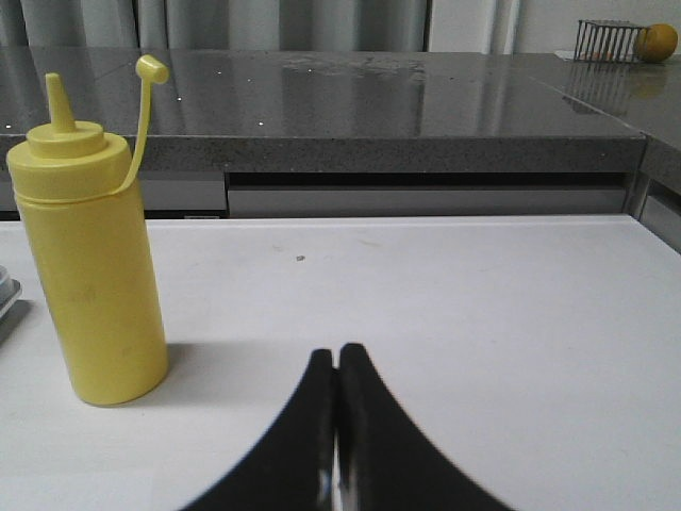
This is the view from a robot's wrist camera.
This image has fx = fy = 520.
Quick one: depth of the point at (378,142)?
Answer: 0.55 metres
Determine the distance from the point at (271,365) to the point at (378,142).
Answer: 0.27 metres
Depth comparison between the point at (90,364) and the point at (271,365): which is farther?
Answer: the point at (271,365)
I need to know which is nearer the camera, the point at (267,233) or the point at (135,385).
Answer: the point at (135,385)
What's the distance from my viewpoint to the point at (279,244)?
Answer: 0.54 metres
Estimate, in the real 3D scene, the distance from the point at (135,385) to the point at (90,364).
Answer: 0.03 metres
